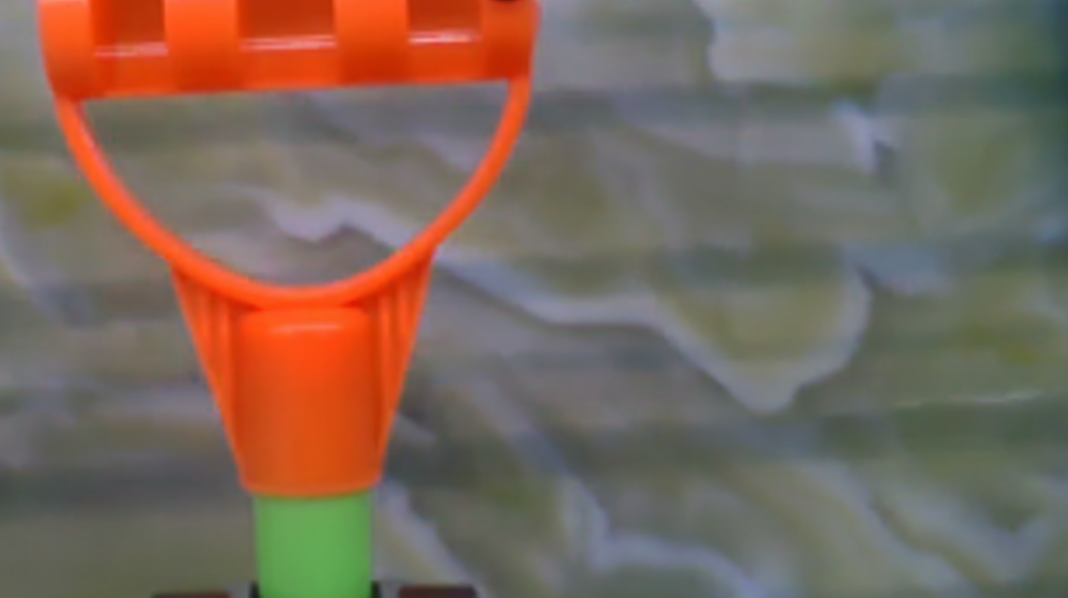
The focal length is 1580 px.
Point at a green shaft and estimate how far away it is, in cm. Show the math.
Location: (313, 533)
Opposite edges: (257, 578), (369, 578)
Span in the image = 369 − 257 = 112 px
Real span ≈ 1.1 cm
Depth = focal length × real span / span in the image = 1580 × 1.1 / 112 = 15.5 cm
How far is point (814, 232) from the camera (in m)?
0.37
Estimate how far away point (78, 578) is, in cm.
33.4
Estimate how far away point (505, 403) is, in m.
0.35
